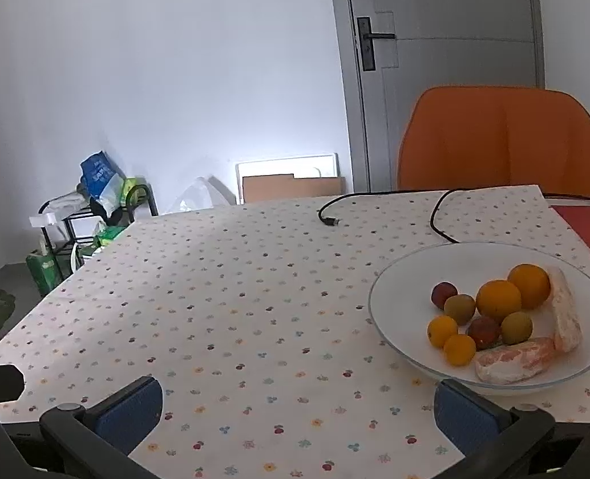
1. the depth at the fruits @ <498, 299>, in centimeters? Leave out the unit.
32.4
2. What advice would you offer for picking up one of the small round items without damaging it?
Grip it gently with light, even pressure.
3. Of the shallow white bowl @ <398, 325> and the point at <38, 216>, which has the smaller depth?
shallow white bowl @ <398, 325>
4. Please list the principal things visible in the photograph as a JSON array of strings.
["table with a patterned covering", "shallow dish", "round fruit-like items", "elongated pinkish items", "black cable", "orange chair back", "grey door", "black rack holding bags", "gripper fingers"]
5. So how far is the point at <79, 1> from the shallow white bowl @ <398, 325>, in centimeters? Leave out the unit.
225.7
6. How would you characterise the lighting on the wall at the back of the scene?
Bright at the centre, dimmer towards the left
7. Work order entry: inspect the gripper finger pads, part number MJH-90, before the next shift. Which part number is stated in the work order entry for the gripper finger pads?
MJH-90
